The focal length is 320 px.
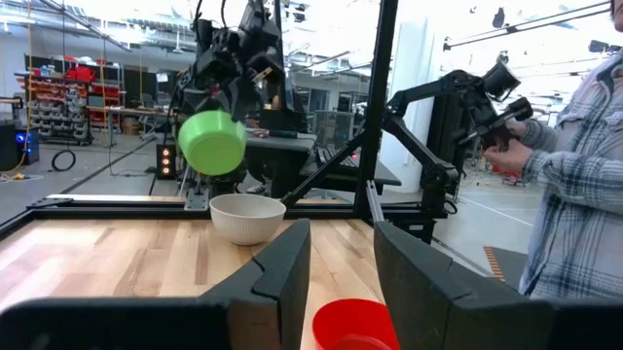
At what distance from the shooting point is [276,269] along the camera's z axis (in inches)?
2.73

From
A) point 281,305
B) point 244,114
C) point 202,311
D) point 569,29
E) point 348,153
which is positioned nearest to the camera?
point 202,311

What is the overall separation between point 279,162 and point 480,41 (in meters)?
3.979

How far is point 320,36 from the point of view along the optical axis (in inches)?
174.67

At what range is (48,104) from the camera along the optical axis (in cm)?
401.1

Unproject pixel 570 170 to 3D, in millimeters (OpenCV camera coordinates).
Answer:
(394, -12, 478)

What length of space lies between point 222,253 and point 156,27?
4.608 metres

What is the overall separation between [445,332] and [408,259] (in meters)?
0.019

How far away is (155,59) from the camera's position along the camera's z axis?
4.249 metres

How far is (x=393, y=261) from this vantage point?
0.281 ft

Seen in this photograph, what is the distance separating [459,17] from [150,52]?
412.9 centimetres

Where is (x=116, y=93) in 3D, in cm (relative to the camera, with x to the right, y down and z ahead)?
(-265.9, -113.4, 419.4)

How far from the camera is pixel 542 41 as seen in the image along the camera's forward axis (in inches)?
142.13

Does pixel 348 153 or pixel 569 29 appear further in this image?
pixel 569 29

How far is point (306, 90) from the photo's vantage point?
14.965 ft

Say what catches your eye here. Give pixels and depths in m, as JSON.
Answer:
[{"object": "plaid shirt", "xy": [584, 165], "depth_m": 0.467}]

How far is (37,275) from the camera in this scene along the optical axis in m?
0.449

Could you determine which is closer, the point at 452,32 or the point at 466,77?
the point at 466,77
